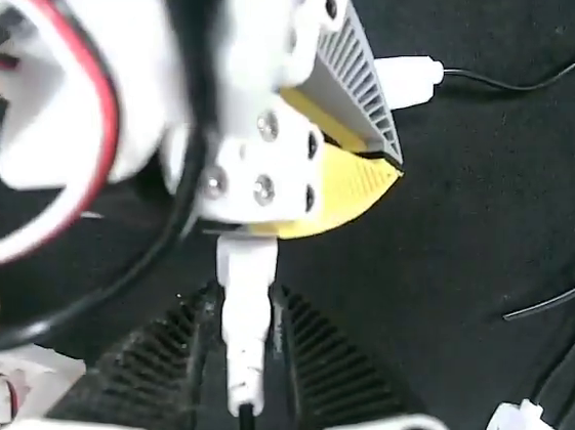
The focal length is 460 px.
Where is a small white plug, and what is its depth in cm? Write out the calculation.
Location: (408, 78)
Edge pixels: (408, 56), (413, 104)
Size in pixels = √((413 − 408)² + (104 − 56)²) = 48 px
Actual size ≈ 2.1 cm
Depth = focal length × actual size ÷ size in pixels = 460 × 2.1 ÷ 48 = 20.1 cm
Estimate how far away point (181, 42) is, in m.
0.075
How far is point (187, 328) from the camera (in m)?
0.106
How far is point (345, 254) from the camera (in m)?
0.246
